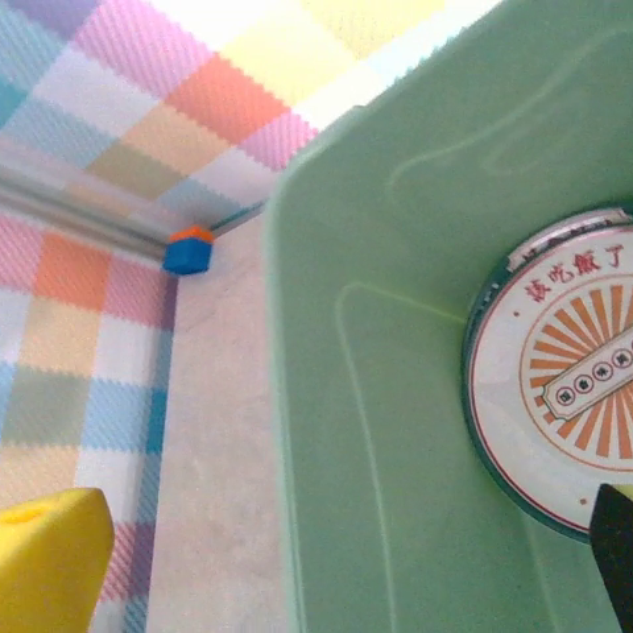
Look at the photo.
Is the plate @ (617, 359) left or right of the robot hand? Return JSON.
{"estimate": "right"}
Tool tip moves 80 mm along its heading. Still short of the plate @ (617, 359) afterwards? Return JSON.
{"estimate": true}
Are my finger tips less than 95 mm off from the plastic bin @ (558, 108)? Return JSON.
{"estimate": false}
